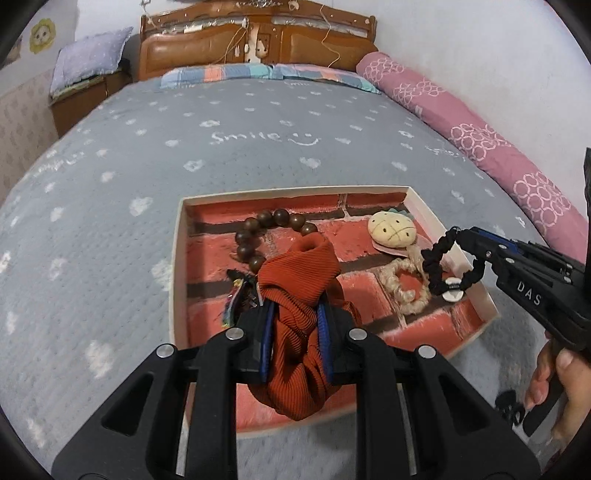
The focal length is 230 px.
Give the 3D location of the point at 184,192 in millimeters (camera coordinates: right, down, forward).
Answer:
(-160, -61, 299)

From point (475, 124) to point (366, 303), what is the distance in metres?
0.96

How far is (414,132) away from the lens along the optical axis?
67.8 centimetres

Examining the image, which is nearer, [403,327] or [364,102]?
[403,327]

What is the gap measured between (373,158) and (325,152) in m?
0.11

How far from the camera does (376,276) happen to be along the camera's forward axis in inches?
9.46

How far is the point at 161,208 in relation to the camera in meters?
0.27

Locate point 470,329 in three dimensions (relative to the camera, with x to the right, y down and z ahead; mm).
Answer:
(213, 114, 199)

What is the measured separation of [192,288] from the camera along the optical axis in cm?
20.1

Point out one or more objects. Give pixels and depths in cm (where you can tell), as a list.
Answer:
- rust-orange scrunchie (299, 277): 9.8 cm
- shallow box (177, 258): 19.0 cm
- black scrunchie (439, 258)

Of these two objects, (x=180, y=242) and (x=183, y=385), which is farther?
(x=180, y=242)

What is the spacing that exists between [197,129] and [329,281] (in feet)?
1.71

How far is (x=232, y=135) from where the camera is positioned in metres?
0.45

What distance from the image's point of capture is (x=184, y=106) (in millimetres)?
610

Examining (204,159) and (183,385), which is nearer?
(183,385)

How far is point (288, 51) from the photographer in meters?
1.20

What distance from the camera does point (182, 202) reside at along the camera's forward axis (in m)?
0.23

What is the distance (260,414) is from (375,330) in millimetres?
129
